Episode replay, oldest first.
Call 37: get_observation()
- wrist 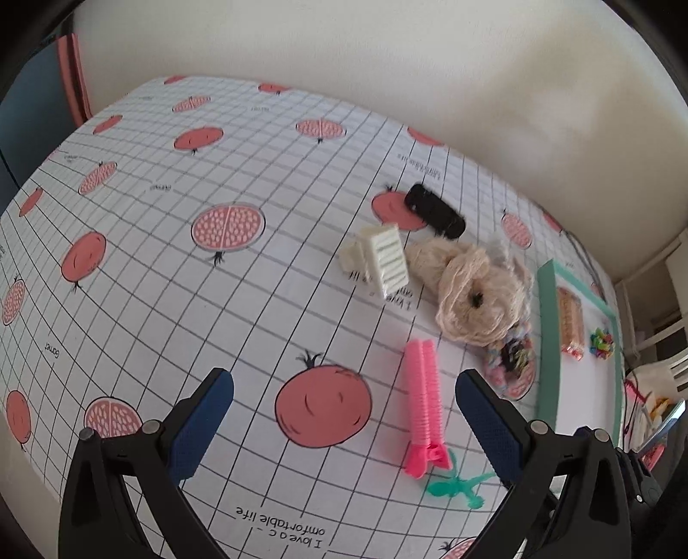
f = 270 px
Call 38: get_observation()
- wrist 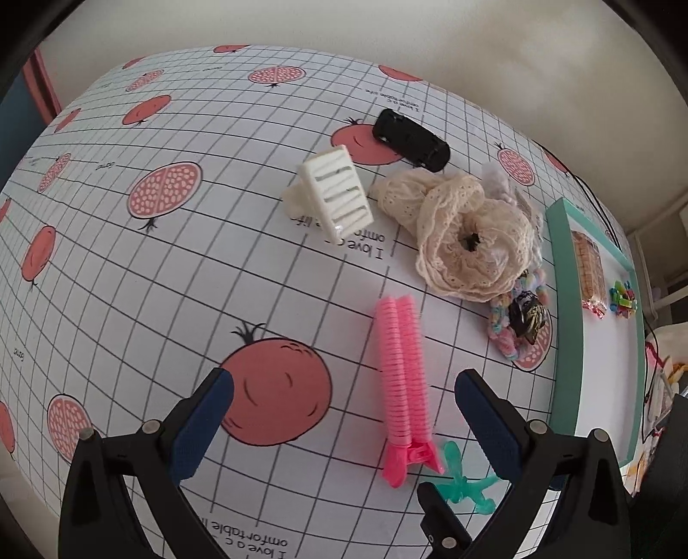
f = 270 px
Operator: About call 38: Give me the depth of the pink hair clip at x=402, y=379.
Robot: Maybe 126 millimetres.
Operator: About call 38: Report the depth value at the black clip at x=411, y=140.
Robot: 191 millimetres.
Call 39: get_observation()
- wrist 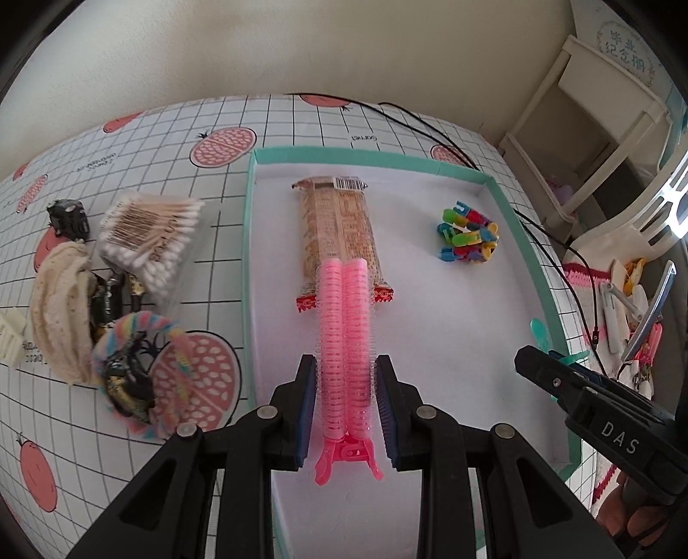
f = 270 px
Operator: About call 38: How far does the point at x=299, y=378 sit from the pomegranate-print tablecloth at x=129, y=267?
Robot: Just about 142 millimetres.
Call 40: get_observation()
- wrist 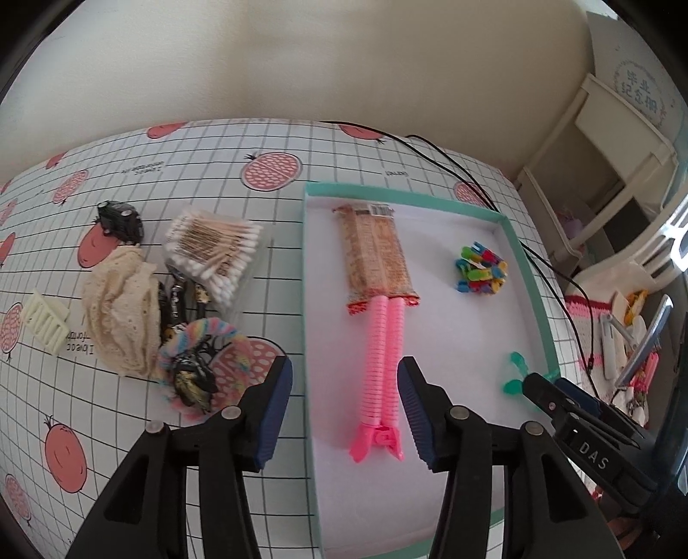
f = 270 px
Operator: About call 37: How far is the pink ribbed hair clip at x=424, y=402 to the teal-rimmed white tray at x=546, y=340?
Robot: Roughly 193 millimetres in a straight line.
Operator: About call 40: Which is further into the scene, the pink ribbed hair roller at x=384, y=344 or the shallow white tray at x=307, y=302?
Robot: I'd go with the shallow white tray.
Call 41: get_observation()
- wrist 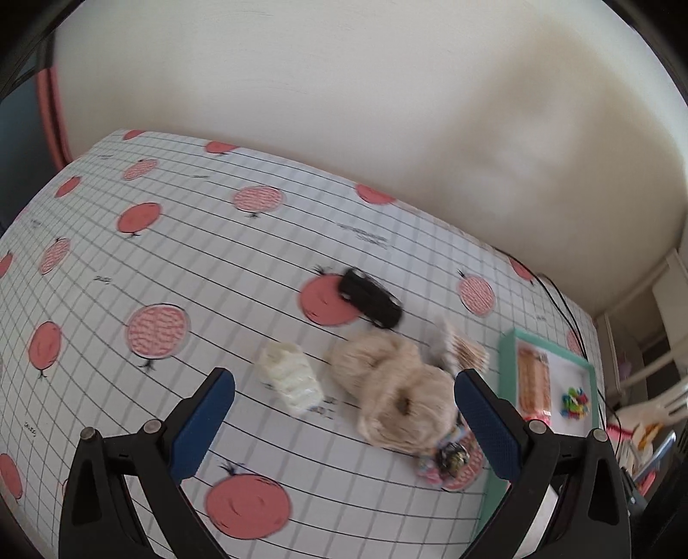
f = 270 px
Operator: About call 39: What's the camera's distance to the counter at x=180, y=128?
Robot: Depth: 206 millimetres.
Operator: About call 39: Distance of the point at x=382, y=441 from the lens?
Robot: About 131 millimetres from the camera.
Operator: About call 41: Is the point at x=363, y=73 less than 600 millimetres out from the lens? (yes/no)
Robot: yes
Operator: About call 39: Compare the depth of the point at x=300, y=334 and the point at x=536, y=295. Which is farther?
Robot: The more distant is the point at x=536, y=295.
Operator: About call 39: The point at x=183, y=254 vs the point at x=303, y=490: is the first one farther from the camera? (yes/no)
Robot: yes
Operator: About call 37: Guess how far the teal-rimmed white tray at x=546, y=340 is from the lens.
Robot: 237 millimetres, roughly.
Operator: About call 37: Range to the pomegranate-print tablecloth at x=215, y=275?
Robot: It's 198 millimetres away.
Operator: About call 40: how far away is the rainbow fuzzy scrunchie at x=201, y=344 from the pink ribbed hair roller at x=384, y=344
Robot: About 115 millimetres apart.
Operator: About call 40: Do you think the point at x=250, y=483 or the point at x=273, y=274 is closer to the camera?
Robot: the point at x=250, y=483
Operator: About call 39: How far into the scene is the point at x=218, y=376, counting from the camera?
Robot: It's roughly 131 millimetres from the lens.
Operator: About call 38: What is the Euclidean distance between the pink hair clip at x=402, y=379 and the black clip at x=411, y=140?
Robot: It's about 187 millimetres.
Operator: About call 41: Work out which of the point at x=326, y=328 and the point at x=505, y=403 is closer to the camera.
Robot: That would be the point at x=505, y=403.
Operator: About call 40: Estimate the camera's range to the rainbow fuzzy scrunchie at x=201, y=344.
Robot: About 149 millimetres from the camera.
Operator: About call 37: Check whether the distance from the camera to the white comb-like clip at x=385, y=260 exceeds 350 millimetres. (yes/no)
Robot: no
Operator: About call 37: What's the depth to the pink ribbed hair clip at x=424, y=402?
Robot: It's roughly 168 millimetres from the lens.
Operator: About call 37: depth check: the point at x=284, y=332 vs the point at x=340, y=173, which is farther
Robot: It would be the point at x=340, y=173.
